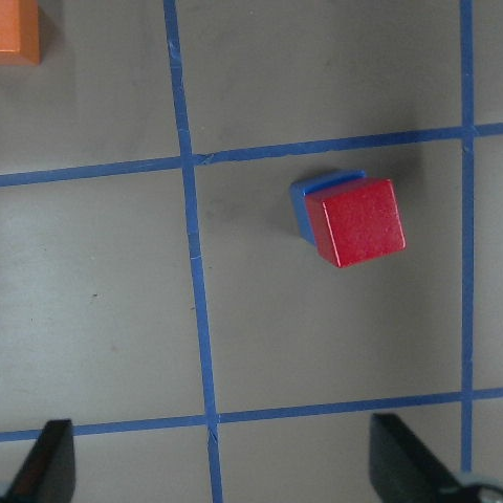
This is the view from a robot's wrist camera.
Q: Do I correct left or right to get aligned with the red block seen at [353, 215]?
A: right
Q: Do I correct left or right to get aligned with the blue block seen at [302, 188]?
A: right
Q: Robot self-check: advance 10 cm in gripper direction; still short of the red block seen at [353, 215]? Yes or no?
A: yes
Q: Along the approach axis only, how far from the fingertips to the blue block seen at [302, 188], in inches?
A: 8.9 in
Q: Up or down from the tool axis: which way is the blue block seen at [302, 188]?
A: up
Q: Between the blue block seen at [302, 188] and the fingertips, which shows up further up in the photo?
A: the blue block seen at [302, 188]
